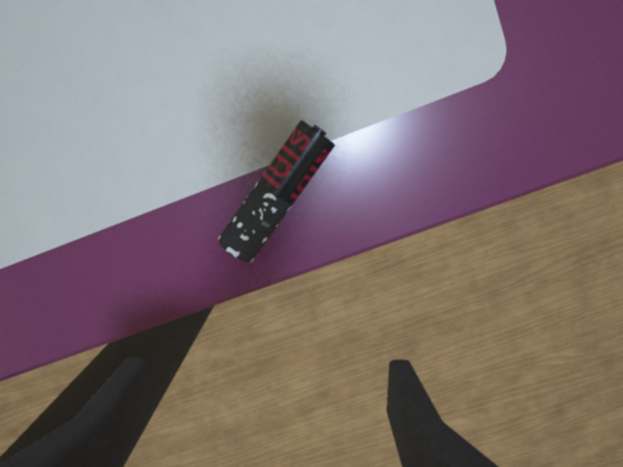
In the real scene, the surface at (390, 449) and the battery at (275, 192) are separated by 1163 mm, point to point.
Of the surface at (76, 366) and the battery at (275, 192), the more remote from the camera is the surface at (76, 366).
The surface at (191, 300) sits 184 mm from the camera.
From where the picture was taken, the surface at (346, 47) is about 164 mm away.
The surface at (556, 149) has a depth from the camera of 171 mm.
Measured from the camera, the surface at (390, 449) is 1176 mm away.
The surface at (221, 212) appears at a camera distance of 177 mm.
